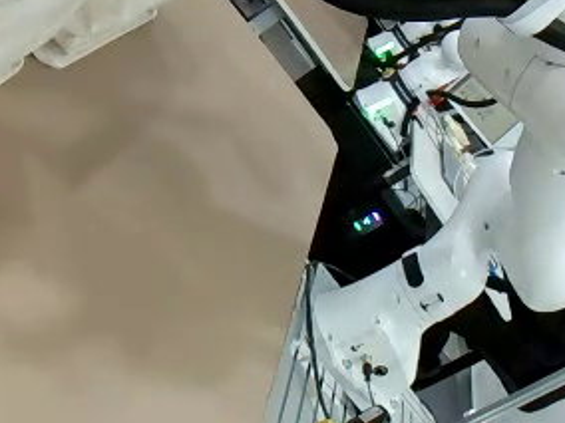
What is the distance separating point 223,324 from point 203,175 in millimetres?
177

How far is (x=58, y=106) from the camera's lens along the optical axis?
1.834 feet

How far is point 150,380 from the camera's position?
471mm

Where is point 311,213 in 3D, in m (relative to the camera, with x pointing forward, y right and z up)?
(0.890, 0.036, -0.002)

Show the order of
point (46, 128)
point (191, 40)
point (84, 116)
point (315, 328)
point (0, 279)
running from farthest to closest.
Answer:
1. point (315, 328)
2. point (191, 40)
3. point (84, 116)
4. point (46, 128)
5. point (0, 279)

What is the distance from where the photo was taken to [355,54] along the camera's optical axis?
94.20 inches

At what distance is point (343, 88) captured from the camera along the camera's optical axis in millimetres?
2056

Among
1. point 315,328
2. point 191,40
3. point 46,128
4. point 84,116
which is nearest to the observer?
point 46,128

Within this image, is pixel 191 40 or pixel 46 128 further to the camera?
pixel 191 40

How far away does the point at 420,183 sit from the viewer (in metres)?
2.201

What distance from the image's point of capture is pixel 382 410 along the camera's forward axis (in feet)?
3.193

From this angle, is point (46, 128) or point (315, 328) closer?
point (46, 128)

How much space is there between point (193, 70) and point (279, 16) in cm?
126.7

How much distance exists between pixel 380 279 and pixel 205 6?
46.9cm

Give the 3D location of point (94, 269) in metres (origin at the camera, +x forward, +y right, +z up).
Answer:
(0.488, -0.131, -0.038)

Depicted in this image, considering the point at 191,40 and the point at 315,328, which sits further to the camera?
the point at 315,328

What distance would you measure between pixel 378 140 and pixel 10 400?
1784 mm

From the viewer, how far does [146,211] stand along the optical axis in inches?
22.89

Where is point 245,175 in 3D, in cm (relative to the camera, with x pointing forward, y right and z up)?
(78.1, -4.0, 3.9)

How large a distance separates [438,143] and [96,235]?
2.269 metres

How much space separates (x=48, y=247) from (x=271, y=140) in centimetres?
49.2

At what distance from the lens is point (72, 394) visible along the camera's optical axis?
40.5 cm

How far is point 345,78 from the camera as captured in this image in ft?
6.998
